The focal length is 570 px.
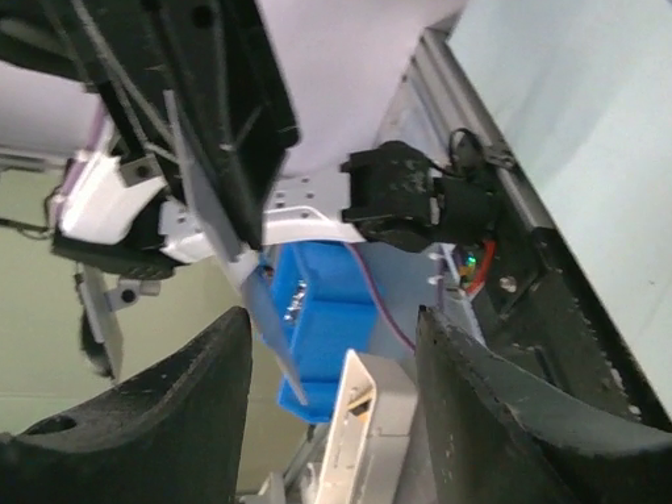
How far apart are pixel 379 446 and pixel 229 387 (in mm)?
587

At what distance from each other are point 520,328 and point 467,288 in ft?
0.290

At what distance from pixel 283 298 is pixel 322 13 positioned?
1.345 ft

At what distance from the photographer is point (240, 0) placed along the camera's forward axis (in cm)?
22.1

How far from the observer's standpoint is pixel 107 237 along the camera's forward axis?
51.8 cm

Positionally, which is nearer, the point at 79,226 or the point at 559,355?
the point at 559,355

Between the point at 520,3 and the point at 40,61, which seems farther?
the point at 520,3

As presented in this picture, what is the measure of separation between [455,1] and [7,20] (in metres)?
0.594

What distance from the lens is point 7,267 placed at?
4.003 feet

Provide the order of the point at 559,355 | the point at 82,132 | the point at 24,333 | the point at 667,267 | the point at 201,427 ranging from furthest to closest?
the point at 24,333
the point at 82,132
the point at 559,355
the point at 667,267
the point at 201,427

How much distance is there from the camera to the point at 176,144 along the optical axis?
7.01 inches

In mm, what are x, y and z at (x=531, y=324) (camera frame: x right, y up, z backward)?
(169, -62, -487)

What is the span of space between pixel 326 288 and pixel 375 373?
0.471 ft

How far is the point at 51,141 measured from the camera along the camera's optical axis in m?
0.771

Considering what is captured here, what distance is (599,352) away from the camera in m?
0.417

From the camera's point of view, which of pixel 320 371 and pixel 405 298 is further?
pixel 320 371

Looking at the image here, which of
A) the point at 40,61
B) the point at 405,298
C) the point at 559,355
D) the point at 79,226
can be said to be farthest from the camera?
the point at 405,298

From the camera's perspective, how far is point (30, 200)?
2.690 feet

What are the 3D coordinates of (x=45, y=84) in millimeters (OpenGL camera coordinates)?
(-365, 210, -703)

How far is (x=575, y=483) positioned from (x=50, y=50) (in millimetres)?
300

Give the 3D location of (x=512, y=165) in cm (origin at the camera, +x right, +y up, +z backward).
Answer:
(17.0, 8.4, -54.5)

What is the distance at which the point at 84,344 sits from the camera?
74.0cm

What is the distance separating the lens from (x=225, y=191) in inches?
6.95
